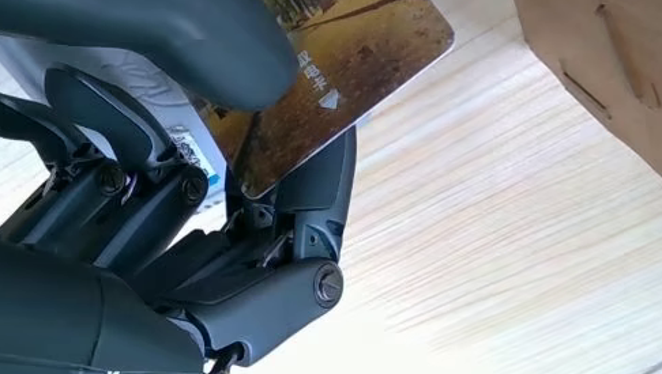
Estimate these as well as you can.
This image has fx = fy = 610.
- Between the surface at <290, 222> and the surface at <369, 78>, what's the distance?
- roughly 3.6 cm
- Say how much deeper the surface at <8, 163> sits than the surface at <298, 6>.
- roughly 9.7 cm
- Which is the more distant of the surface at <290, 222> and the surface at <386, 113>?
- the surface at <386, 113>
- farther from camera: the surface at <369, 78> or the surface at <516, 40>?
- the surface at <516, 40>
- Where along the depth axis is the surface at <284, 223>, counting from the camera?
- roughly 13.7 cm
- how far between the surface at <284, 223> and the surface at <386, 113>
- roughly 11.6 cm
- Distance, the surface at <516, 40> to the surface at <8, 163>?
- roughly 19.9 cm
